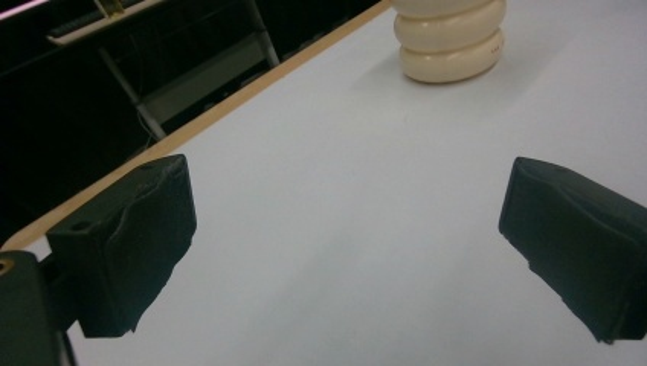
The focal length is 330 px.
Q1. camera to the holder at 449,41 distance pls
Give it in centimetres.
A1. 30.1 centimetres

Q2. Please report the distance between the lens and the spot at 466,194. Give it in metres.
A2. 0.224 metres

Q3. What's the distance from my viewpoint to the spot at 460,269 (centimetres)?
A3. 18.5 centimetres

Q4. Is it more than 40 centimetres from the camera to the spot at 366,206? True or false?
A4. false

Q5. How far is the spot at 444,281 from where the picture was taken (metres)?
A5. 0.183 metres

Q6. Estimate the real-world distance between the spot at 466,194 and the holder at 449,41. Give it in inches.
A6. 6.2 inches

